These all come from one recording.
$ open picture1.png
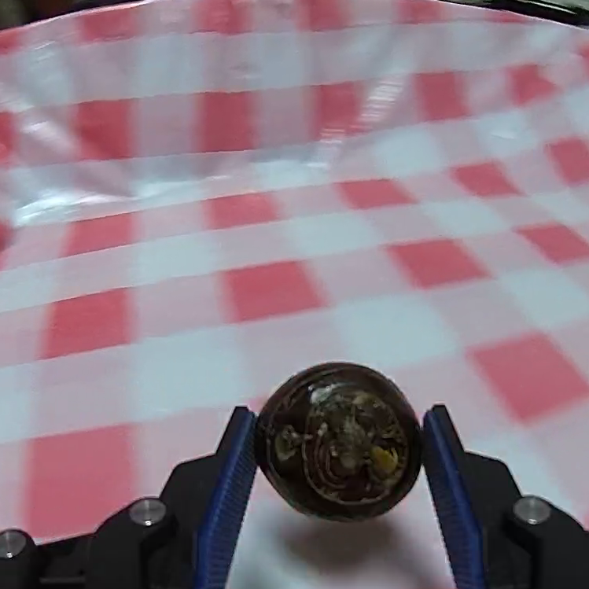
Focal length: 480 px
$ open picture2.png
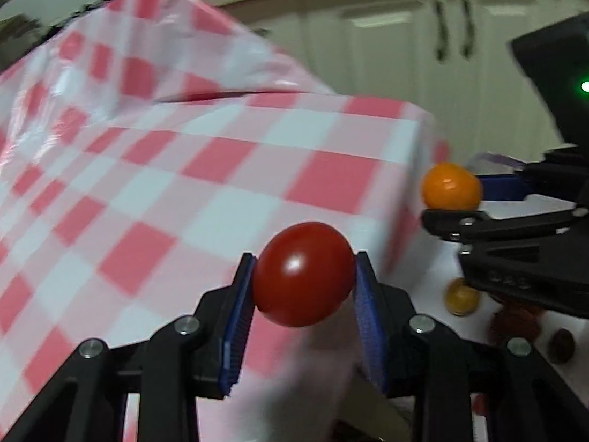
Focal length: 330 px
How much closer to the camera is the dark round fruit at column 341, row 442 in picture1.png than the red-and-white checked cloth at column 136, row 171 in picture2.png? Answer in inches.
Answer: 7.8 inches.
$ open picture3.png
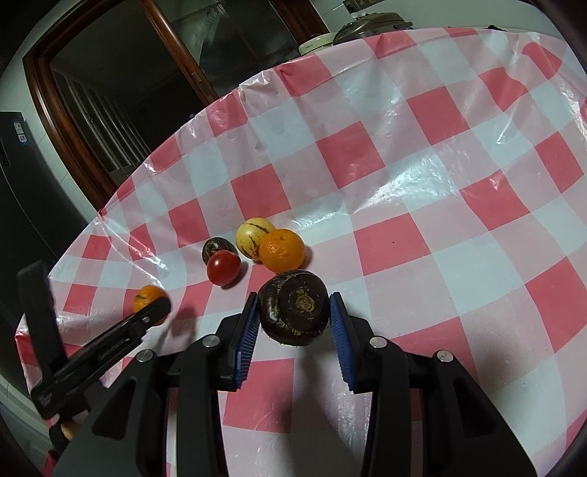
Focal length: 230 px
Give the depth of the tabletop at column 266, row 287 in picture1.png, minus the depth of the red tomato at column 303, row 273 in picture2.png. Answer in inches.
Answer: 7.1 inches.
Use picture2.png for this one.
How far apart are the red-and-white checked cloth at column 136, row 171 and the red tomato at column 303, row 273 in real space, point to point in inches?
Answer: 10.1 inches.
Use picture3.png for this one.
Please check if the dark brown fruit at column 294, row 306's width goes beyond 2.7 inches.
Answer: No.
